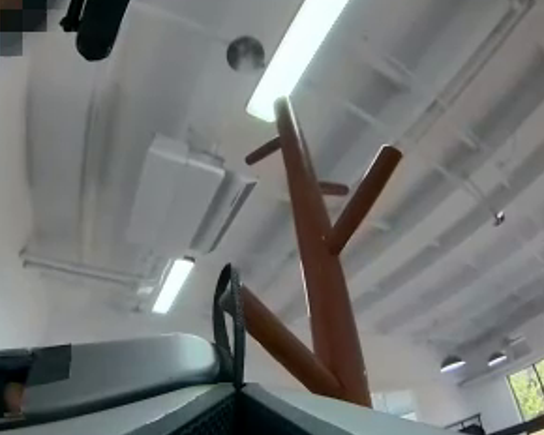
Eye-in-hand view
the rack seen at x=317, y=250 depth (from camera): 8.4 in
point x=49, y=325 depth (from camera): 106.3 in
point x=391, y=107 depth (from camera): 87.6 in
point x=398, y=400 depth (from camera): 159.2 in
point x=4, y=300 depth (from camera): 67.1 in
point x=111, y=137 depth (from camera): 74.0 in
